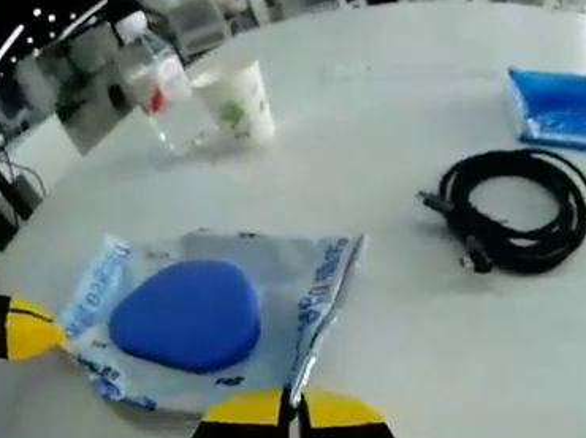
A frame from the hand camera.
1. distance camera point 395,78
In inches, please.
Roughly 14.4 inches.
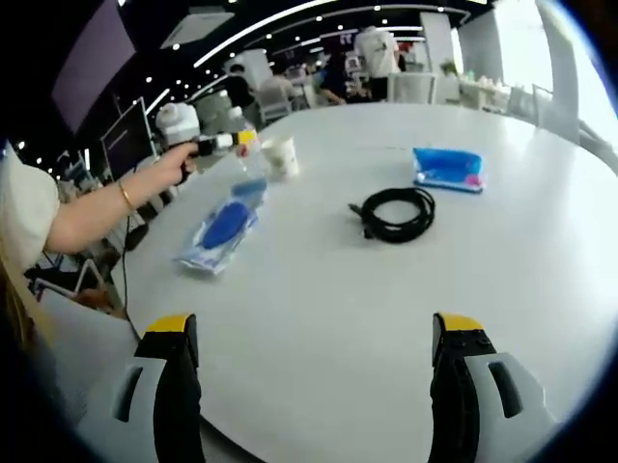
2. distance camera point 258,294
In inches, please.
Roughly 8.8 inches.
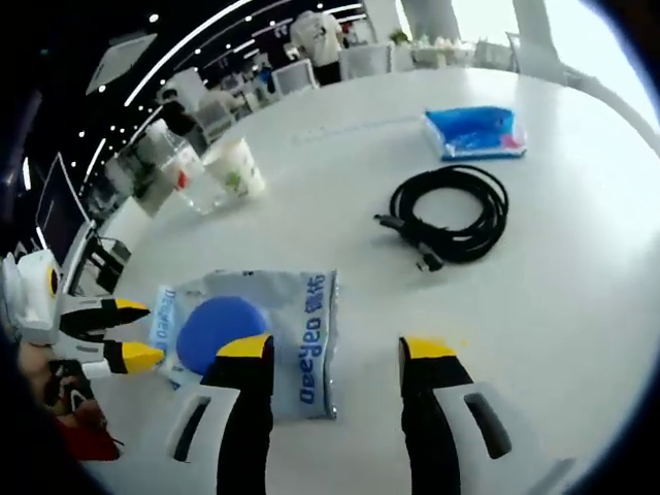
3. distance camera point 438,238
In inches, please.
Roughly 5.6 inches.
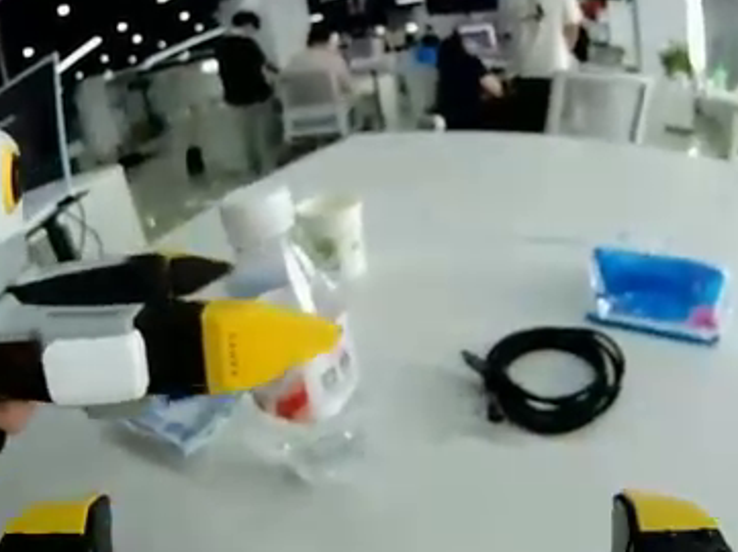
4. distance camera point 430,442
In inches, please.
Roughly 10.1 inches.
